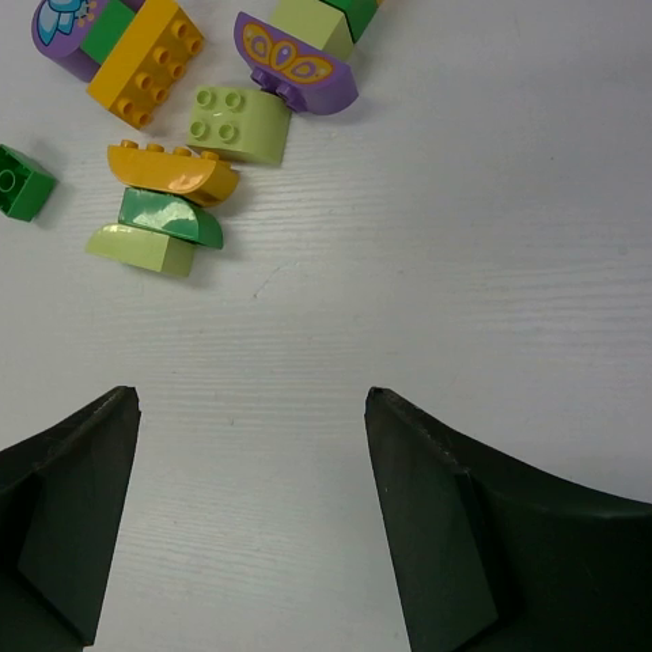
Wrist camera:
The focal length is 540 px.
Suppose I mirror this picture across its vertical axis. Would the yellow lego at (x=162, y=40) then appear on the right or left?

right

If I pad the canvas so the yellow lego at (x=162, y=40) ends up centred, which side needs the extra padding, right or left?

left

